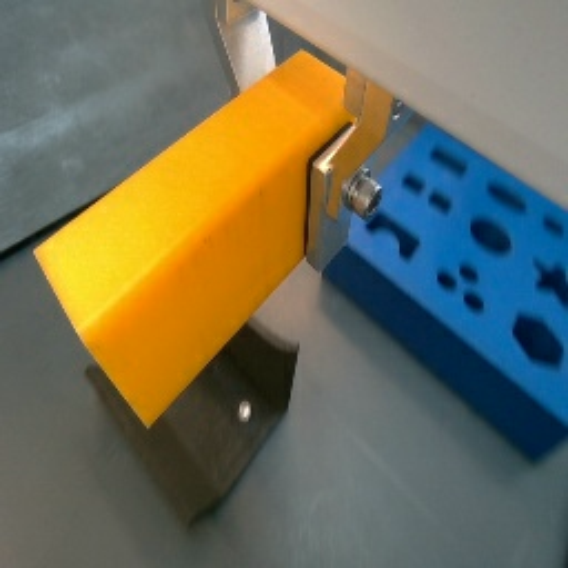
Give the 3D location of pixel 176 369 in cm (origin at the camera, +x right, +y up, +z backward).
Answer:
(-3.8, -2.4, -13.0)

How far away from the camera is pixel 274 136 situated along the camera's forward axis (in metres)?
0.132

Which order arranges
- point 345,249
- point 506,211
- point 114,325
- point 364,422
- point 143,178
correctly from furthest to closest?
point 506,211, point 345,249, point 364,422, point 143,178, point 114,325

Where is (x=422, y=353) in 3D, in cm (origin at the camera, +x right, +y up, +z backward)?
(13.6, -4.9, -32.4)

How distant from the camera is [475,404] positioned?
30.6 centimetres

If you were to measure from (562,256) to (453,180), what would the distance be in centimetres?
12.1

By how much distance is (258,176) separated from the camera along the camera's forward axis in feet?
0.404

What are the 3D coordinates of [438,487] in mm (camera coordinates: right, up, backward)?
(128, -122, -274)

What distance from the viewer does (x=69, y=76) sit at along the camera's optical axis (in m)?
0.386

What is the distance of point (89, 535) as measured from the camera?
0.237m

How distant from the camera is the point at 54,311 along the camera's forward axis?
1.060 feet

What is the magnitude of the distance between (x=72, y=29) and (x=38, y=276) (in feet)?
0.715

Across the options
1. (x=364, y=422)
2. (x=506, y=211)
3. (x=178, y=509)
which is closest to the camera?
(x=178, y=509)

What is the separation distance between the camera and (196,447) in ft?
0.875

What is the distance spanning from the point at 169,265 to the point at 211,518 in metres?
0.194

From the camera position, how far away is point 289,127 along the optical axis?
135mm

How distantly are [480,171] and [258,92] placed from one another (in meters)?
0.371

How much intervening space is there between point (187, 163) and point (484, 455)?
11.82 inches

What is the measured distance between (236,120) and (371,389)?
0.771 feet

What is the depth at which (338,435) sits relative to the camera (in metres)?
0.288

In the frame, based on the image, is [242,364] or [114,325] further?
[242,364]

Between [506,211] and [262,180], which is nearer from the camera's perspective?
[262,180]
